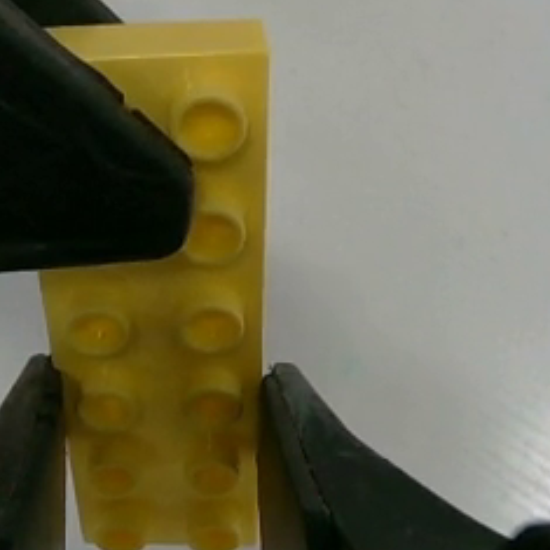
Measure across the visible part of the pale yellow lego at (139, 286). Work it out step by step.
Physical span ≈ 3.0 cm
Edges: (43, 284), (260, 289)
Apparent span = sqrt((260 - 43)^2 + (289 - 284)^2) = 217 px
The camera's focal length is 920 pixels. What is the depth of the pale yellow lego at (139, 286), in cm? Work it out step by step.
Depth = focal length * physical span / apparent span = 920 * 3.0 / 217 = 12.7 cm
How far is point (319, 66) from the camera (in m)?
0.34
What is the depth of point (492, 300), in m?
0.30
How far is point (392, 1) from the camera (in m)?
0.33
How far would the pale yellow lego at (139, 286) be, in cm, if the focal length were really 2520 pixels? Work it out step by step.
Depth = focal length * physical span / apparent span = 2520 * 3.0 / 217 = 34.8 cm
